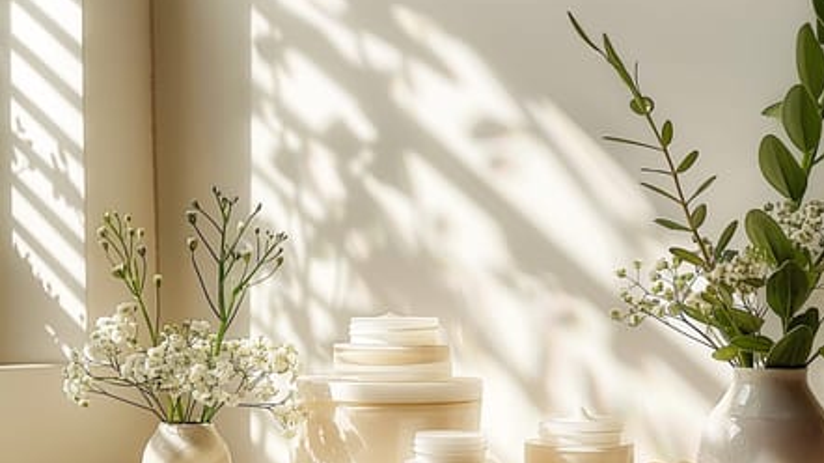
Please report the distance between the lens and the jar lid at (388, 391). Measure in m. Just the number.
1.32
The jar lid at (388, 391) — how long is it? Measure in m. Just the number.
0.11
